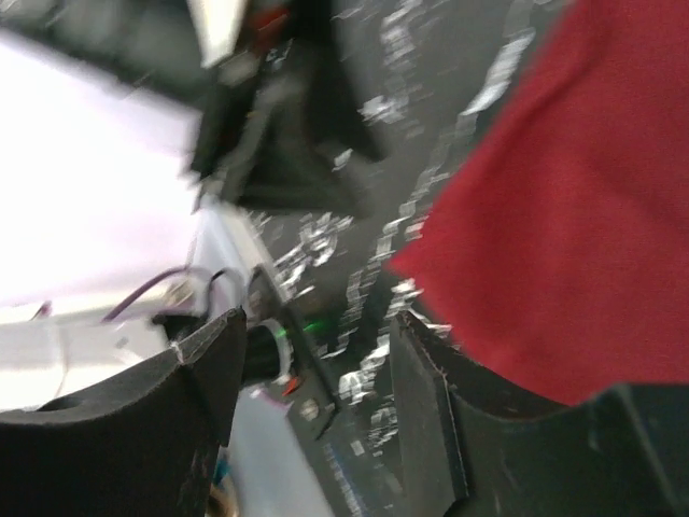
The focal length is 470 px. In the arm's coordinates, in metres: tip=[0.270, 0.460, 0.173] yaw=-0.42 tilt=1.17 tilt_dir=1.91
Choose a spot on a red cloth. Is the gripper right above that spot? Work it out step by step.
Red cloth: pixel (599, 263)
Going straight down, the gripper lands at: (572, 275)
Error right in the picture: about 0.011 m
Error up in the picture: about 0.007 m
Picture right, in the arm's axes = (cos(yaw), sin(yaw)) = (cos(-0.42), sin(-0.42)) = (0.913, -0.408)
Picture up, in the arm's axes = (-sin(yaw), cos(yaw)) = (0.408, 0.913)
Move = error right * picture right + error up * picture up = 0.011 * (0.913, -0.408) + 0.007 * (0.408, 0.913) = (0.013, 0.002) m
New position = tip + move = (0.270, 0.460) + (0.013, 0.002) = (0.283, 0.462) m
Distance to move = sqrt(0.013^2 + 0.002^2) = 0.013 m
Lined up (within 0.02 m)? 0.013 < 0.02, so yes
